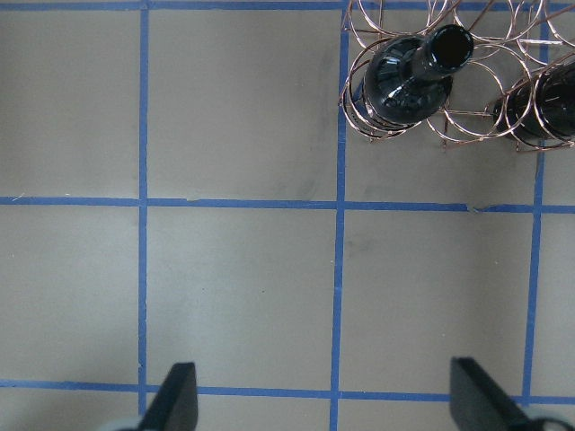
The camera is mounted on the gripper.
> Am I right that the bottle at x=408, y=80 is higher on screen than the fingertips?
yes
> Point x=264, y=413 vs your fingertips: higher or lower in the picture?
lower
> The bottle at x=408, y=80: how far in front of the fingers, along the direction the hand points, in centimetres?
16.7
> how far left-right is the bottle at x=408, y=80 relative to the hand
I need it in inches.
right: 3.0
